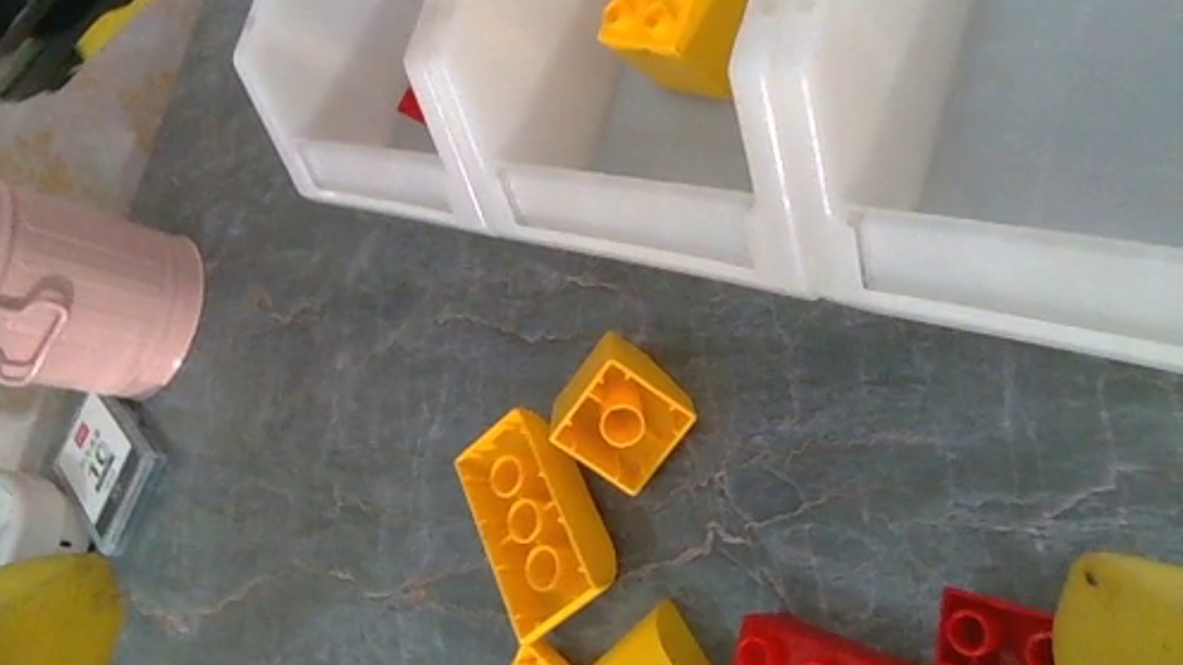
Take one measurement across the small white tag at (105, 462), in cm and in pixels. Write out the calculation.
Actual size ≈ 5.9 cm
Edges: (80, 511), (136, 405)
Size in the image = sqrt((136 - 80)^2 + (511 - 405)^2) = 120 px
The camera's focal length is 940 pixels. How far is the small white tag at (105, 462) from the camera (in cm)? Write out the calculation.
Depth = focal length * actual size / size in the image = 940 * 5.9 / 120 = 46.2 cm
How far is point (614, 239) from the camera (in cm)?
27.7
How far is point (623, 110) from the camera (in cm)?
33.2
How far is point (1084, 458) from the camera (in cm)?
21.6
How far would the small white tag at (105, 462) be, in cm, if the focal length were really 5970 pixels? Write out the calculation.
Depth = focal length * actual size / size in the image = 5970 * 5.9 / 120 = 293.5 cm
